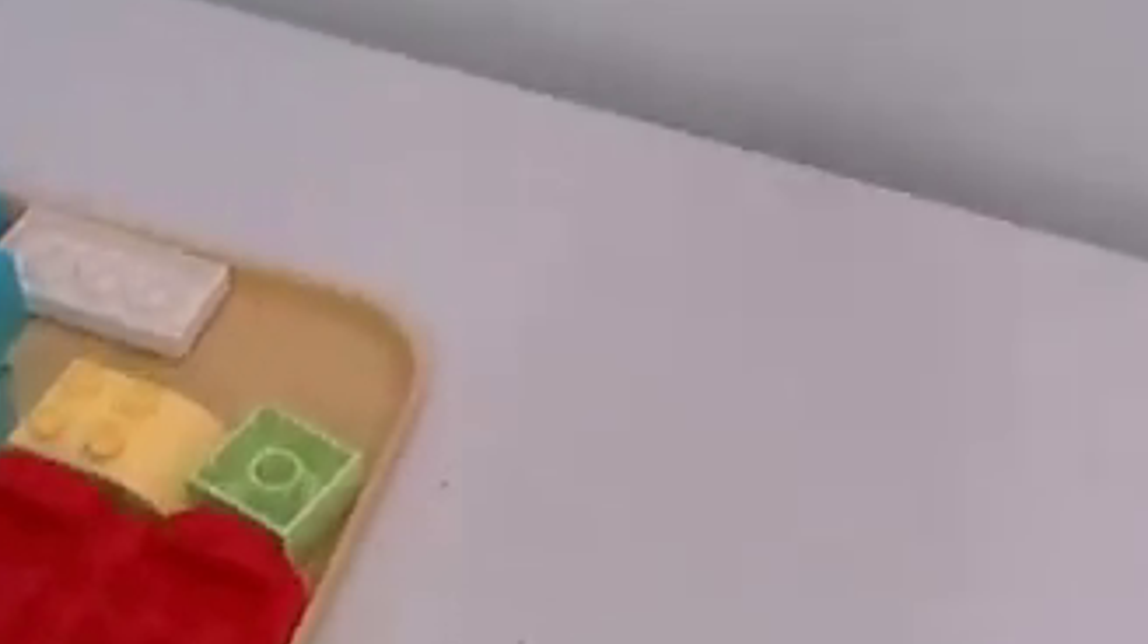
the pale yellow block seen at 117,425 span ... 4.4 cm.
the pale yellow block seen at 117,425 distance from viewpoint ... 35.9 cm.
